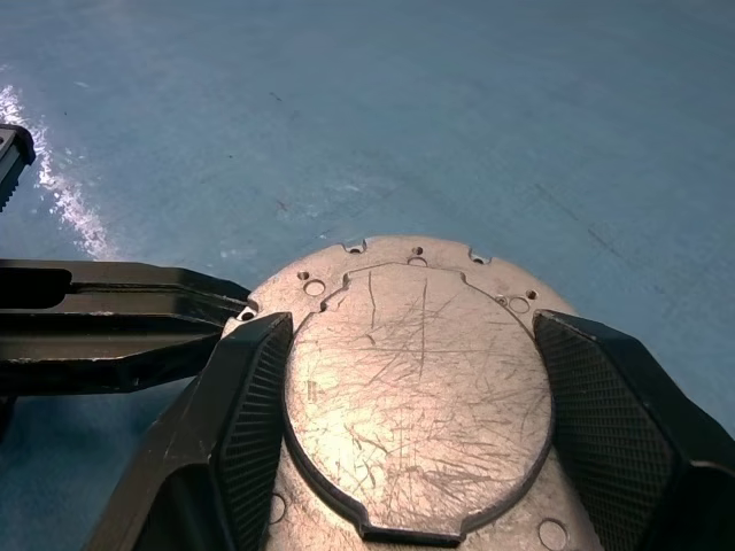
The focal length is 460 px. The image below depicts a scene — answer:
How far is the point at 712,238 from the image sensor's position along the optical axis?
0.212m

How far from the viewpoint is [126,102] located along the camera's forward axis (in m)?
0.271

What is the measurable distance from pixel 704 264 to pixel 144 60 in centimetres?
34.2

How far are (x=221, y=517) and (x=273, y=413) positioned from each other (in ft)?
0.077

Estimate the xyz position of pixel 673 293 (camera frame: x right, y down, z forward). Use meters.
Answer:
(0.130, 0.008, 0.187)

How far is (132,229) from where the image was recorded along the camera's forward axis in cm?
20.4

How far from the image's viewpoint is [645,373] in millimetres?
71

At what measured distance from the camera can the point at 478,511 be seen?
7.6cm

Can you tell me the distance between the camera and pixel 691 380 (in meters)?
0.159

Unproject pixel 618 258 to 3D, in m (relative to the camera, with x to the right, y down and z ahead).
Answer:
(0.115, -0.007, 0.200)

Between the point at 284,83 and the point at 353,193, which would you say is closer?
the point at 353,193

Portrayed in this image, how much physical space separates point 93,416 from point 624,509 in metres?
0.143

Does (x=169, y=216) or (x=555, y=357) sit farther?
(x=169, y=216)

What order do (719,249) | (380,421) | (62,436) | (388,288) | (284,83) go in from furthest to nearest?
(284,83), (719,249), (62,436), (388,288), (380,421)

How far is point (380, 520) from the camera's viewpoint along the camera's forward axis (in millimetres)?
75

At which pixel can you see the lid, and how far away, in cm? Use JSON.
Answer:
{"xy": [420, 380], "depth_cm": 9.3}

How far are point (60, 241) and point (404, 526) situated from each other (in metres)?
0.198

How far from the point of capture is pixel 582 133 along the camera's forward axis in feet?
0.873
